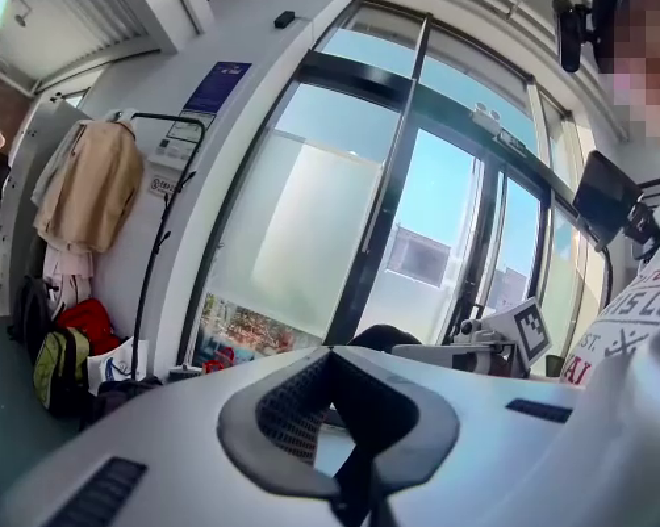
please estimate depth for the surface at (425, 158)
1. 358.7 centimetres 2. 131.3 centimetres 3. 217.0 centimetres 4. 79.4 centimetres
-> 2
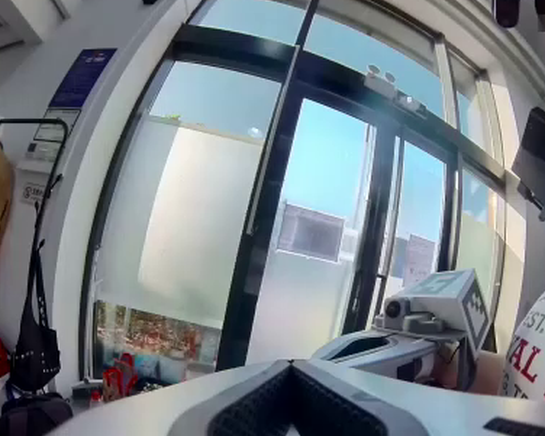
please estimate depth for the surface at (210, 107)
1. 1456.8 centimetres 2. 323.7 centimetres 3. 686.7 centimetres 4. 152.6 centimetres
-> 4
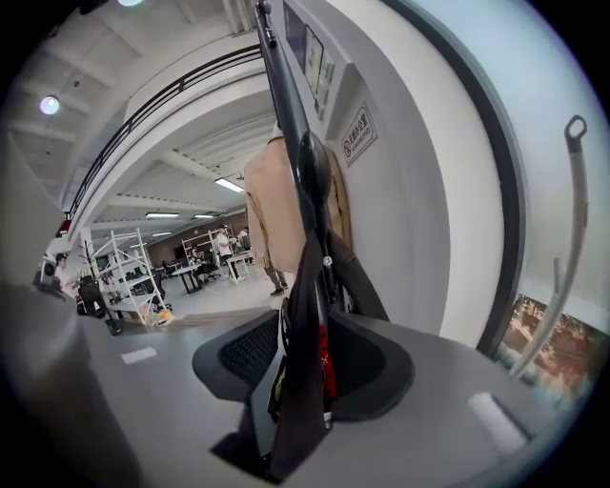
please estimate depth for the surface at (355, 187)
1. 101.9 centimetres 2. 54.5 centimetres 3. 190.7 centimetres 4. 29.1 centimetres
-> 2
